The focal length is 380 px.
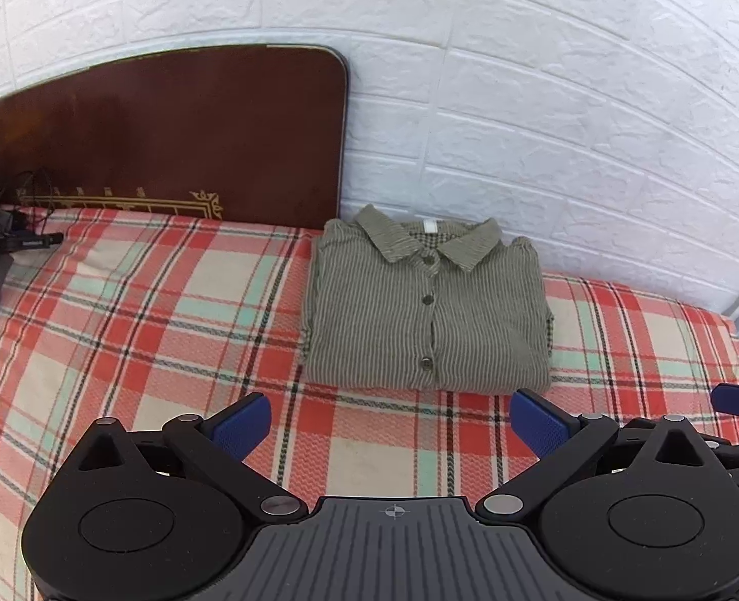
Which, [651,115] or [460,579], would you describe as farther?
[651,115]

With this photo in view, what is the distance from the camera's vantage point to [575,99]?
1.058 ft

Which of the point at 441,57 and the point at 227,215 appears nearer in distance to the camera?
the point at 441,57

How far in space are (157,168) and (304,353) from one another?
346mm

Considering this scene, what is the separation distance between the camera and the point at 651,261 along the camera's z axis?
0.47 m

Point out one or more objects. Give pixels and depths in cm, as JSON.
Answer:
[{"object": "white brick-pattern wall", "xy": [555, 112], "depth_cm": 34.0}, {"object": "bed", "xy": [123, 325], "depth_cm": 37.8}, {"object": "folded shirt", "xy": [428, 315], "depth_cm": 35.8}, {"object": "dark brown headboard", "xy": [174, 137], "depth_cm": 41.3}]

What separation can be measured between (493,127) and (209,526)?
421mm

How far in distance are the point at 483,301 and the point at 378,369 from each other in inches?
5.14

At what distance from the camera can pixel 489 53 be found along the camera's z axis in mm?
308

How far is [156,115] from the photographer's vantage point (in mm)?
387

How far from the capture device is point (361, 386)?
0.34 meters

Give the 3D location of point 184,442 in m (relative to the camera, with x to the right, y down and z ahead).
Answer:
(-0.046, 0.034, 0.081)

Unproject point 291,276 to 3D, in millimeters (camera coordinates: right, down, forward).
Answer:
(-92, -29, 441)

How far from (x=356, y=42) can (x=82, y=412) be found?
47.7 cm

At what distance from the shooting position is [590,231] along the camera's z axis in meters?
0.46

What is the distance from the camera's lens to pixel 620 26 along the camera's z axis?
0.24 meters

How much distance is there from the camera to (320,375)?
1.133 ft
